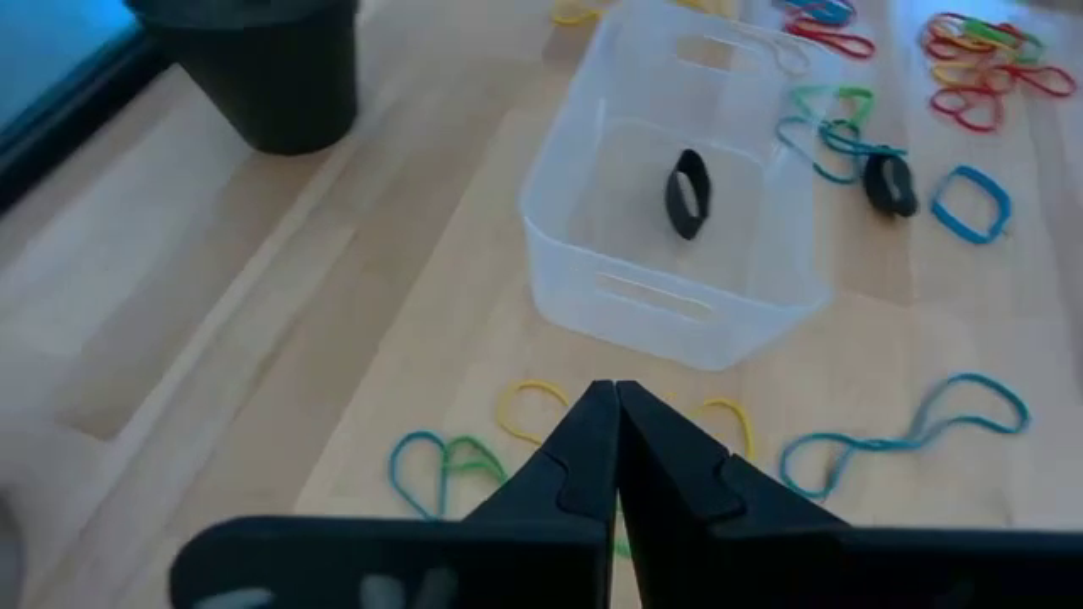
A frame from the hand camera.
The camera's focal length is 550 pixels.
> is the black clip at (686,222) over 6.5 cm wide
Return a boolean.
False
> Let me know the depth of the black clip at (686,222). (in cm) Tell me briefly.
Along the camera's viewing axis, the black clip at (686,222) is 33.0 cm out.
